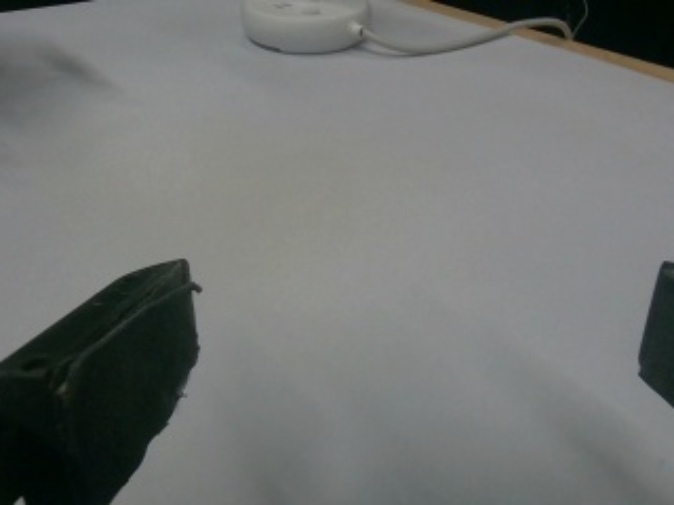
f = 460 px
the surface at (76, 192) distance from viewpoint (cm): 25
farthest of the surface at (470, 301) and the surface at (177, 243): surface at (177, 243)
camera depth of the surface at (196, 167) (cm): 27
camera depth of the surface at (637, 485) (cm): 13
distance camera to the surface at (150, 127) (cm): 30
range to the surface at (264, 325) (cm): 18
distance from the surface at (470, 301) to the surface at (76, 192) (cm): 21
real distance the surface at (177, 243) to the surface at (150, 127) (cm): 12
